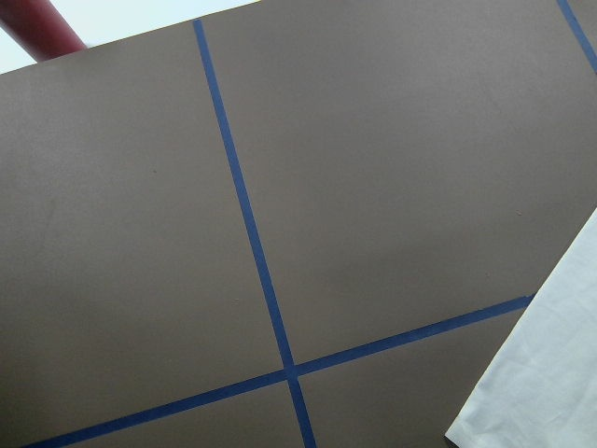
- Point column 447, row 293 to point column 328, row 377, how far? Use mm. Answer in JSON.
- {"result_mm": 137}
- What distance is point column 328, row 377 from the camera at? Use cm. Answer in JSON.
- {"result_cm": 39.8}
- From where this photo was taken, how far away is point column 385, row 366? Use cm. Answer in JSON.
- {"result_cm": 39.9}
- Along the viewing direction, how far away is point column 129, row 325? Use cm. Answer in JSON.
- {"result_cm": 41.6}
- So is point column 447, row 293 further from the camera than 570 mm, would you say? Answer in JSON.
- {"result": false}
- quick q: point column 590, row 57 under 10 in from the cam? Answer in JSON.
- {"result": false}
